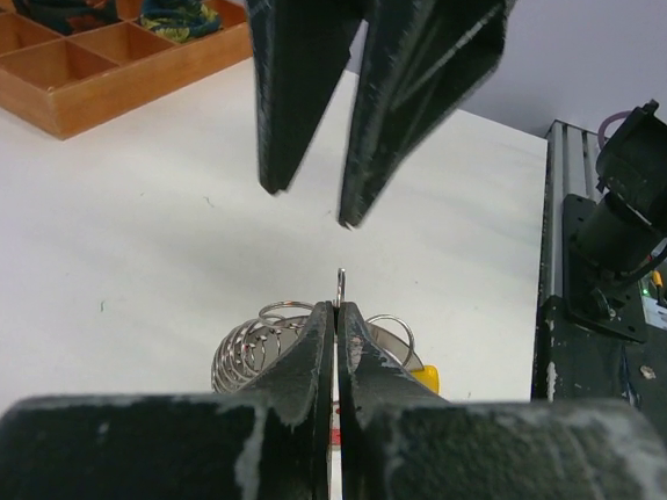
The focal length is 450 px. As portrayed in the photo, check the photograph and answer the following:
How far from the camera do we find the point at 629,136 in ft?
1.177

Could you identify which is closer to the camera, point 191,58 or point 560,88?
point 191,58

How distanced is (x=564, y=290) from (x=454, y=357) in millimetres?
140

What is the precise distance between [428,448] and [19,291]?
1.191 ft

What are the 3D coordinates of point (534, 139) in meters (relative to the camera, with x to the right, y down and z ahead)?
(0.278, -0.152, 0.618)

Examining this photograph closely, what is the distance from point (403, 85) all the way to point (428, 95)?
2.4 cm

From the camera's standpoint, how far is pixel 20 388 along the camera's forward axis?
10.63 inches

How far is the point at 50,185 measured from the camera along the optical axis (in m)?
0.396

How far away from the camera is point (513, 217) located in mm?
481

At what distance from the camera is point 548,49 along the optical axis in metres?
0.614

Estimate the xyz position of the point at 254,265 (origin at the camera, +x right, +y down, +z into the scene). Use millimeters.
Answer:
(-64, 12, 371)

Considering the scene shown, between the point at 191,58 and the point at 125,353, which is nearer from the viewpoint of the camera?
the point at 125,353

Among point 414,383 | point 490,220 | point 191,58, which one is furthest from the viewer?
point 191,58

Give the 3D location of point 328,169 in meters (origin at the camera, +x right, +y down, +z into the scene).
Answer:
(-0.005, -0.085, 0.482)

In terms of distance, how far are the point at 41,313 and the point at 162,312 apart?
0.256ft

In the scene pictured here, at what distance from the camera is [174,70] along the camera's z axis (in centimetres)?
52.6

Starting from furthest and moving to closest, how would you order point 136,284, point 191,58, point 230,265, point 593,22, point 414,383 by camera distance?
point 593,22
point 191,58
point 230,265
point 136,284
point 414,383

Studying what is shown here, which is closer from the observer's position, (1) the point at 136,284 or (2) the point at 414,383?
(2) the point at 414,383

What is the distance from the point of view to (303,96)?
6.01 inches

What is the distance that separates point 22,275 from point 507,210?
1.467ft

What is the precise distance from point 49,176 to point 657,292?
57.9 centimetres

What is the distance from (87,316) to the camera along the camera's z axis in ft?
1.022

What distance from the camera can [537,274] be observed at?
1.386 feet
